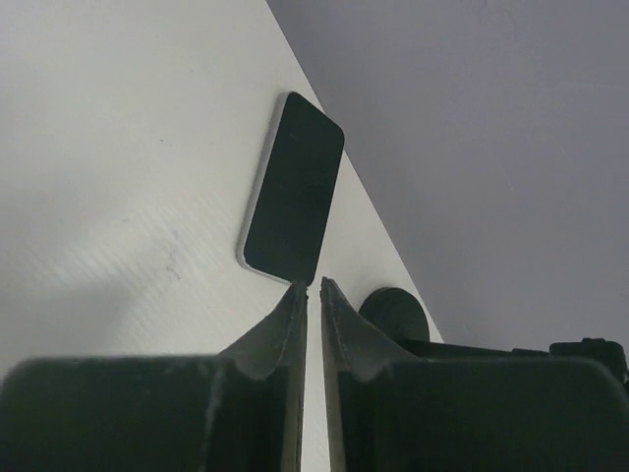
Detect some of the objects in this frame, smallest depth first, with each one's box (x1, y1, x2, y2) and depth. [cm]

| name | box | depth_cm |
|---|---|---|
| black smartphone | [238, 92, 344, 285] | 29.1 |
| black plastic object | [359, 287, 429, 341] | 36.5 |

